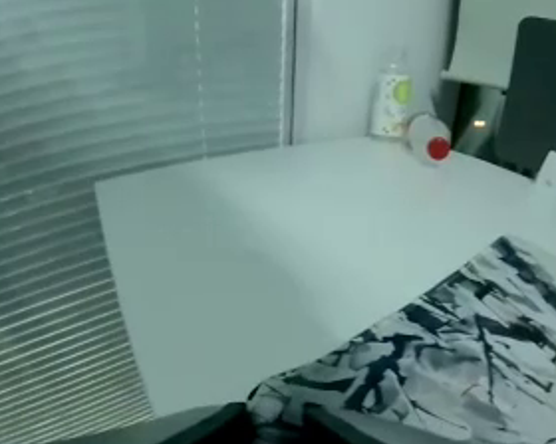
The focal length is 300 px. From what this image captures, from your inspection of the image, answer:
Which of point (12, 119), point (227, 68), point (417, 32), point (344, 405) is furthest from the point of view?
point (417, 32)

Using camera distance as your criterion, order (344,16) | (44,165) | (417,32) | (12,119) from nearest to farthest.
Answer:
1. (12,119)
2. (44,165)
3. (344,16)
4. (417,32)

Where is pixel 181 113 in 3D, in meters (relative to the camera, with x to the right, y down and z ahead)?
(-0.140, -0.160, 0.422)

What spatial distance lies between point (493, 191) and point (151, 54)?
479 millimetres

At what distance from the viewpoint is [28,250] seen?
360mm

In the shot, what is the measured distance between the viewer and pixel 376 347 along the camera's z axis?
0.135 m

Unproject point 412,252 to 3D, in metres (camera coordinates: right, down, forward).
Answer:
(0.099, 0.022, 0.211)

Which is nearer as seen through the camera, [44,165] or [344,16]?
[44,165]

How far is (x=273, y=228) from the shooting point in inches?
9.53

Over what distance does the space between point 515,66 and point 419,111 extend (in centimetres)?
31.0

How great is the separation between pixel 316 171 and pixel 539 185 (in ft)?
1.150

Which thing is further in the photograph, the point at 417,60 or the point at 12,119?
the point at 417,60

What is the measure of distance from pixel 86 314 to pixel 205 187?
1.085 ft

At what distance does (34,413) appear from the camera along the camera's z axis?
431 millimetres

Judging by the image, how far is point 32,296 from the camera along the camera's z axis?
380 mm

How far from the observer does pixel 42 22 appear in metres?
0.275

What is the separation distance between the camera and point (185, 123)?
0.430 metres

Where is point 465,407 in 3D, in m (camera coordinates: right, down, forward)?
(0.082, 0.078, 0.103)

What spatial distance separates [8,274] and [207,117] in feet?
1.251

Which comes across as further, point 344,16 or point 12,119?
point 344,16

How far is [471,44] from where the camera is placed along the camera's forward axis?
554 millimetres

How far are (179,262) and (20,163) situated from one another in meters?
0.312

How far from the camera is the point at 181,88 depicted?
40.6 cm
